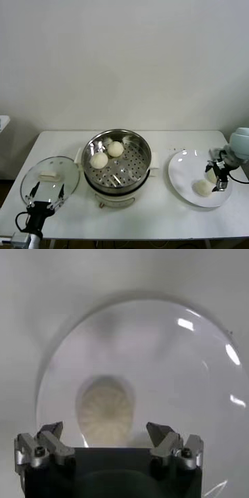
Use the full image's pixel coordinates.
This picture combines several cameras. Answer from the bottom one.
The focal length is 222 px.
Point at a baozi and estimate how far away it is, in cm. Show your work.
Pixel: (107, 411)
Endpoints: (76, 411), (132, 411)
Size in the image = 132 - 76 = 56 px
Real size ≈ 8.4 cm
Depth = focal length * real size / size in the image = 222 * 8.4 / 56 = 33.3 cm
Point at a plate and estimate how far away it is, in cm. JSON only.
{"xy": [181, 364], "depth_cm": 33.7}
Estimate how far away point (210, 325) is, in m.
0.325
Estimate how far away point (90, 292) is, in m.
0.329
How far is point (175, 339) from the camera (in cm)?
33.0
